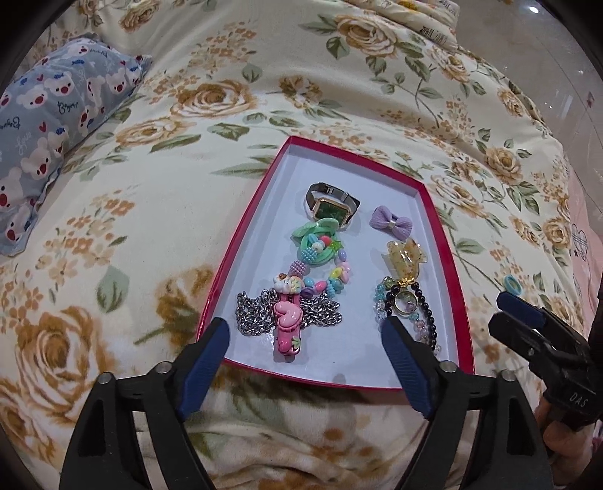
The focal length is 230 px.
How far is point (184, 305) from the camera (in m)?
0.155
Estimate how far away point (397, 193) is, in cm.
32.2
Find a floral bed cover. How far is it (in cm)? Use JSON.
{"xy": [109, 281], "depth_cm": 16.3}
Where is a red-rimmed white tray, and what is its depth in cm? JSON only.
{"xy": [344, 354], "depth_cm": 16.2}
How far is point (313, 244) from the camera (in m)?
0.197
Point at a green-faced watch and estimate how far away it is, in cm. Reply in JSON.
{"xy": [323, 206], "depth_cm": 22.8}
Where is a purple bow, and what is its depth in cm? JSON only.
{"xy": [381, 220], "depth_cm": 25.5}
